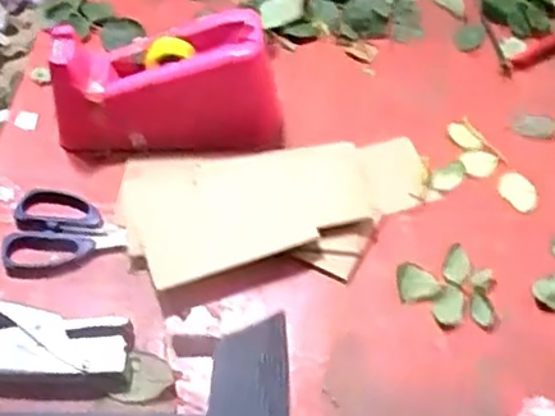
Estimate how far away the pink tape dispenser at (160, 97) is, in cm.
72.3
